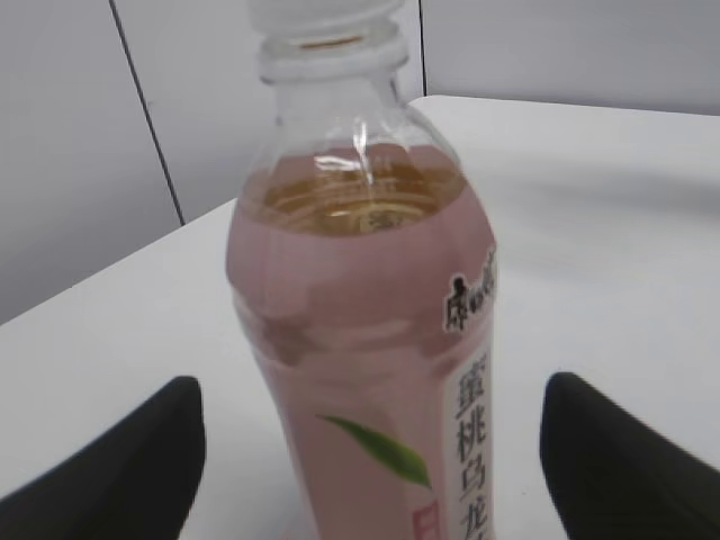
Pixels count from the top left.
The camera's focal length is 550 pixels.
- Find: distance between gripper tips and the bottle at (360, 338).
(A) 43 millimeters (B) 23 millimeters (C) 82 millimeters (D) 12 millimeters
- (B)
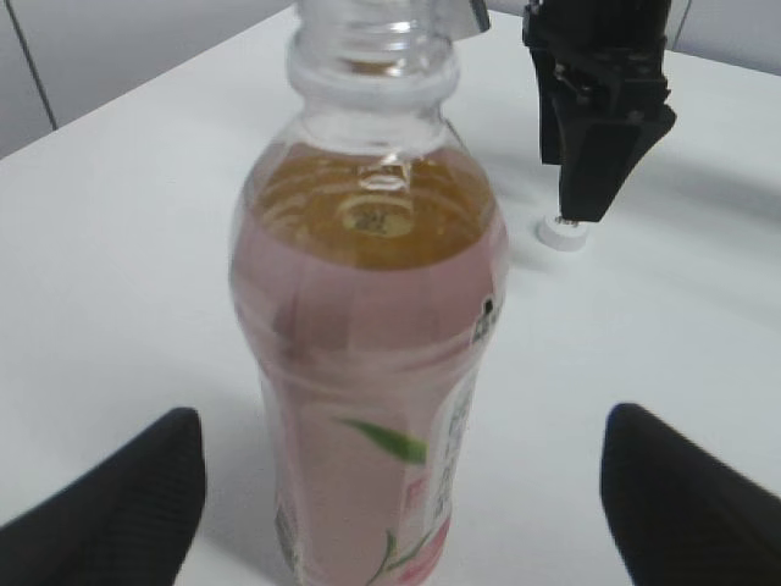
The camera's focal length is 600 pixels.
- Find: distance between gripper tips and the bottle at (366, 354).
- 21 millimeters
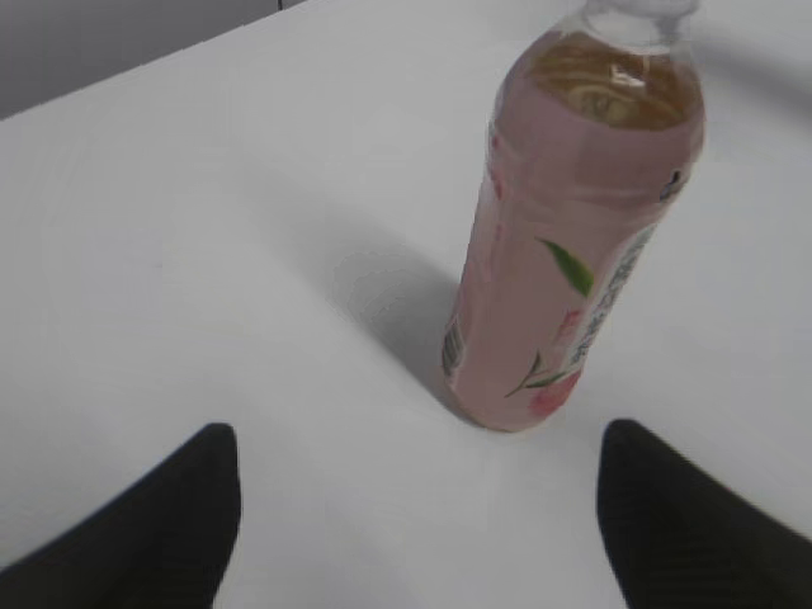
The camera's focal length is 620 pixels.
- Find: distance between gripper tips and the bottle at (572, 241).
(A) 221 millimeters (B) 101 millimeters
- (B)
